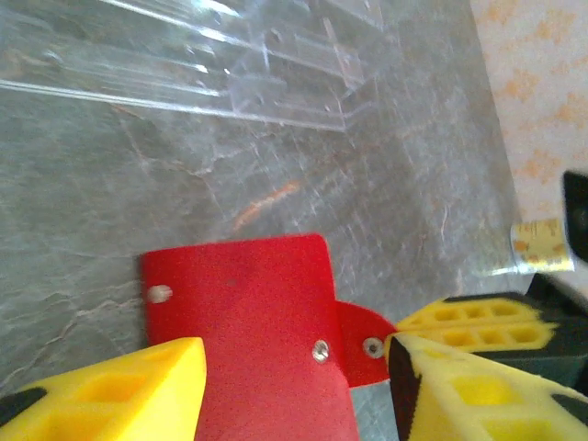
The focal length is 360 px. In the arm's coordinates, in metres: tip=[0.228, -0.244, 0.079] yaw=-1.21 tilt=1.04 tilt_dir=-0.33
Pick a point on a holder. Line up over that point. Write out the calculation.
Holder: at (249, 313)
Where the gripper would land: (164, 345)
Gap right in the image ≈ 0.026 m
Gap up in the image ≈ 0.012 m
Image right, in the arm's axes = (cos(yaw), sin(yaw)) = (cos(-1.21), sin(-1.21)) = (0.353, -0.936)
Image up, in the arm's axes = (-sin(yaw), cos(yaw)) = (0.936, 0.353)
Move = gap right * image right + gap up * image up = 0.026 * (0.353, -0.936) + 0.012 * (0.936, 0.353) = (0.020, -0.020) m
New position = tip + move = (0.228, -0.244) + (0.020, -0.020) = (0.248, -0.264) m
Distance to move = sqrt(0.020^2 + (-0.020)^2) = 0.028 m
Lined up to begin with (within 0.02 m)? 0.028 >= 0.02, so no
